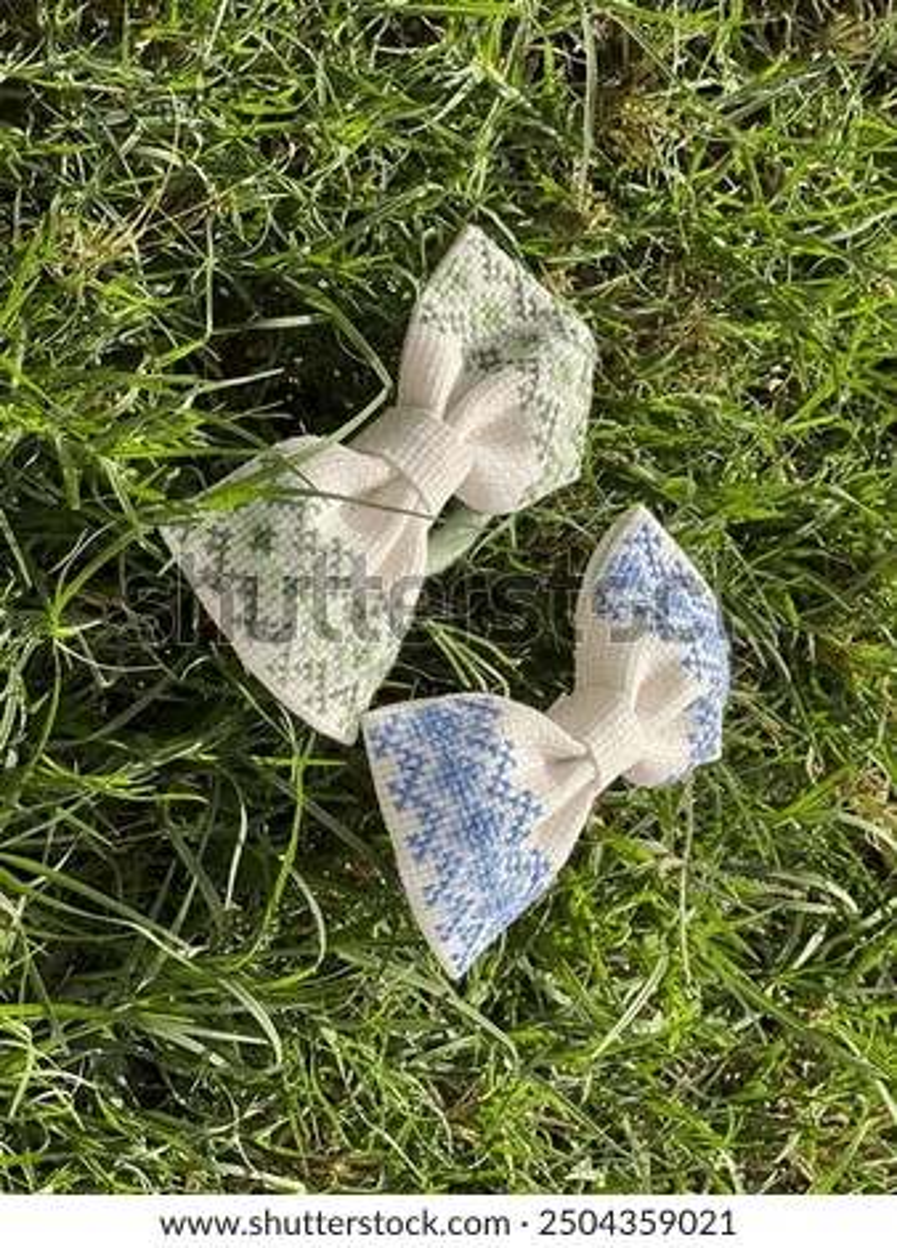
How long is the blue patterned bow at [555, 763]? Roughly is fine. 10 centimeters.
